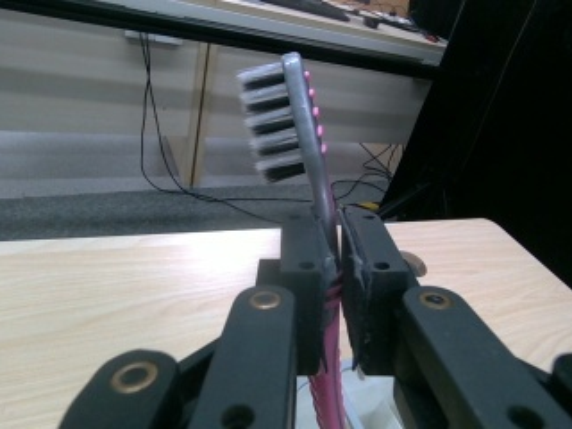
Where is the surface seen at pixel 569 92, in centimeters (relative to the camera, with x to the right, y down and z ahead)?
(79.9, -34.5, 107.2)

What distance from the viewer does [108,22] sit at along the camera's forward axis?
0.882 meters

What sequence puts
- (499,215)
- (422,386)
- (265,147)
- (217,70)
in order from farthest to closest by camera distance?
(217,70)
(499,215)
(265,147)
(422,386)

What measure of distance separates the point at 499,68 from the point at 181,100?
108.2 cm

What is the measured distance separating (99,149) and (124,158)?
11.8cm

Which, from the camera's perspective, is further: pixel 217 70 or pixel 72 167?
pixel 72 167

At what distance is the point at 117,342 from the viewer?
336mm

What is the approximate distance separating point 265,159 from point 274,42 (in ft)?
3.325

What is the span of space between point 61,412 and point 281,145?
0.295 m

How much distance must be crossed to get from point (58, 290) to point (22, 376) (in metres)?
0.085

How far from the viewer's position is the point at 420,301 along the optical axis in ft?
0.231

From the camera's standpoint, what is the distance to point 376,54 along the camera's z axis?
3.864 ft

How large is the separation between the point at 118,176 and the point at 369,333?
5.523 feet

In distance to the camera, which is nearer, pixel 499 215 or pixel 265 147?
pixel 265 147

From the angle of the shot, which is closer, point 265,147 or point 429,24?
point 265,147

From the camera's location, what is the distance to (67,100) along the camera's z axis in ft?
4.147

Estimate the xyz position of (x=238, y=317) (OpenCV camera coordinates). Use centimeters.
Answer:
(-0.8, 1.8, 6.6)

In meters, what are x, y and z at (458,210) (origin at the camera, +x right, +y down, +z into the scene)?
(0.644, -0.017, 1.436)

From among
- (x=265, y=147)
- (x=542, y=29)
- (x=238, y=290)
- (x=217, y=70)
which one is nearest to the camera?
(x=265, y=147)

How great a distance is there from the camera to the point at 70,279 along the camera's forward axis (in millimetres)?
375

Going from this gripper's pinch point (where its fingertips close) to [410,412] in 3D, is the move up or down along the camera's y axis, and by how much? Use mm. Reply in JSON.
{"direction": "down", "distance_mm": 28}

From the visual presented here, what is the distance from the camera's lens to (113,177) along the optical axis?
5.230 ft

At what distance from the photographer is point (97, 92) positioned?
1281 millimetres

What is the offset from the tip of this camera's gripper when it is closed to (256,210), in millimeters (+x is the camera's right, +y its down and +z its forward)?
(-137, -27, 1557)

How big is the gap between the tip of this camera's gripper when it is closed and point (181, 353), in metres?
0.276

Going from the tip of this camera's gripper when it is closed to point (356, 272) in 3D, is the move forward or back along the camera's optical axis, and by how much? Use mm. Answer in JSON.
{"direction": "back", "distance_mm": 31}

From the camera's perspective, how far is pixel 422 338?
6.3cm
